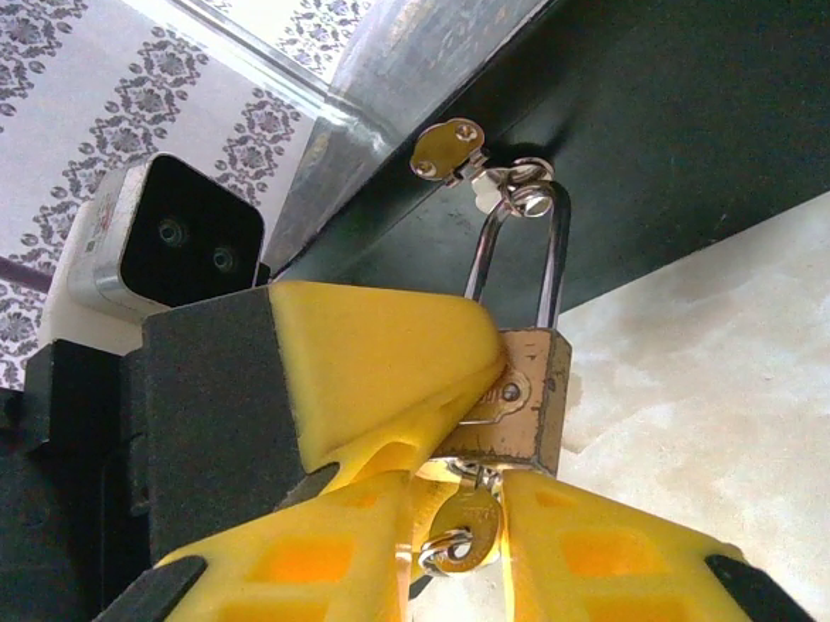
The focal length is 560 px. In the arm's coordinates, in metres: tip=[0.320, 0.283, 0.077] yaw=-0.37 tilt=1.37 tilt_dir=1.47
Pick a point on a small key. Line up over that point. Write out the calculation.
Small key: pixel (468, 522)
Spot straight below the gripper: (457, 498)
Gap right in the picture ~ -0.001 m
Gap up in the picture ~ -0.003 m
Picture right, in the arm's axes = (cos(yaw), sin(yaw)) = (cos(-0.37), sin(-0.37)) = (0.932, -0.362)
Picture up, in the arm's axes = (-sin(yaw), cos(yaw)) = (0.362, 0.932)
Move = gap right * picture right + gap up * picture up = -0.001 * (0.932, -0.362) + (-0.003) * (0.362, 0.932) = (-0.002, -0.002) m
Goal = tip + move = (0.320, 0.283) + (-0.002, -0.002) = (0.318, 0.281) m
Distance to move = sqrt((-0.002)**2 + (-0.002)**2) = 0.003 m
Lined up to begin with (within 0.02 m)? 0.003 < 0.02, so yes
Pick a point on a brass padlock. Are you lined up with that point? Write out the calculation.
Brass padlock: pixel (536, 396)
Spot straight below the gripper: (457, 498)
Gap right in the picture ~ 0.017 m
Gap up in the picture ~ 0.013 m
Picture right, in the arm's axes = (cos(yaw), sin(yaw)) = (cos(-0.37), sin(-0.37)) = (0.932, -0.362)
Picture up, in the arm's axes = (-sin(yaw), cos(yaw)) = (0.362, 0.932)
Move = gap right * picture right + gap up * picture up = 0.017 * (0.932, -0.362) + 0.013 * (0.362, 0.932) = (0.021, 0.006) m
Goal = tip + move = (0.320, 0.283) + (0.021, 0.006) = (0.341, 0.289) m
Distance to move = sqrt(0.021**2 + 0.006**2) = 0.022 m
Lined up (within 0.02 m)? 0.022 >= 0.02, so no
